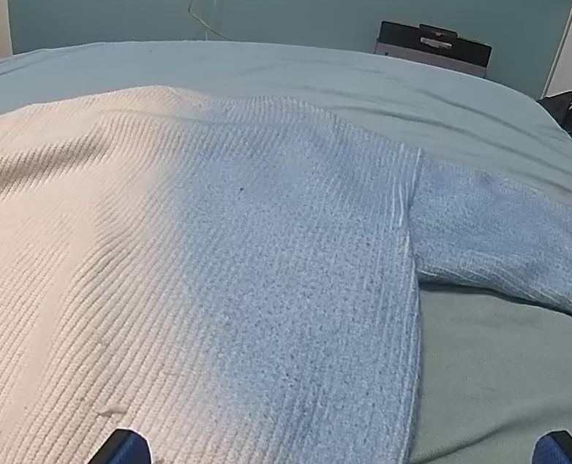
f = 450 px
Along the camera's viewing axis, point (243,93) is 64.1 centimetres out.
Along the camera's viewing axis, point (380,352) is 28.2 centimetres out.
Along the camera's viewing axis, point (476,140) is 58.9 centimetres out.
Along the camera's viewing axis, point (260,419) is 24.5 centimetres out.
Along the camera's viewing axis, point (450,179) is 49.1 centimetres out.
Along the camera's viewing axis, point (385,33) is 152.3 centimetres out.
